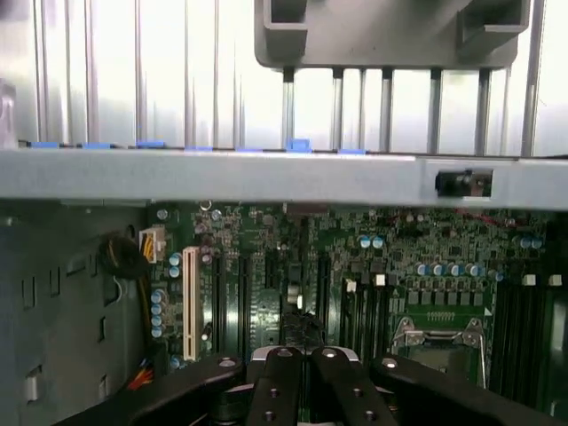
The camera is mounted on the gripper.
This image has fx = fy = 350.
Of the surface at (64,290) and the surface at (456,238), the one sitting further away is the surface at (456,238).
The surface at (183,347) sits 26.7cm from the camera.
The estimated distance from the surface at (456,238) to the surface at (64,290) is 26.6cm.
The distance from the camera to the surface at (270,383) is 8.9cm.
The distance from the camera to the surface at (261,301) is 27.6cm.
